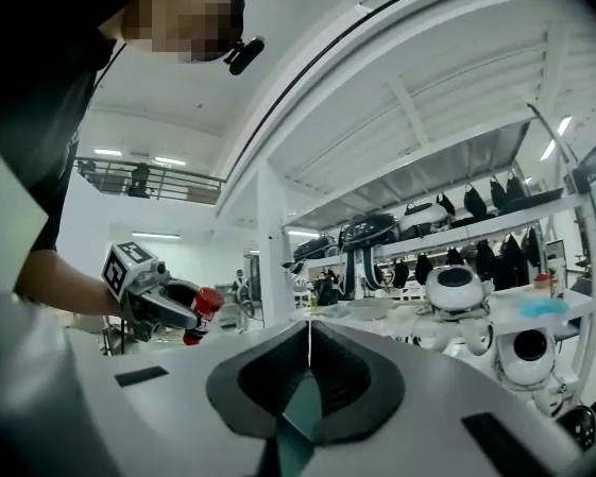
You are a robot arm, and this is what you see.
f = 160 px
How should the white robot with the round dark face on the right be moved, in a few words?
Support its body with both hands.
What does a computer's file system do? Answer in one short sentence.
It organizes how files are stored and found on a drive.
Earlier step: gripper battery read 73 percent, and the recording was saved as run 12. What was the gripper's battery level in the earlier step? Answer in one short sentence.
The gripper's battery level was 73 percent.
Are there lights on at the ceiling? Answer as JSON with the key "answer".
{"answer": "yes"}
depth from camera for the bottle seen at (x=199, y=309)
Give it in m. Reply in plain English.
I'd say 0.20 meters.
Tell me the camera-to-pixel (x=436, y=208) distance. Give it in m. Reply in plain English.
Close to 0.66 meters.
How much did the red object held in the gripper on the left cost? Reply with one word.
Unknown
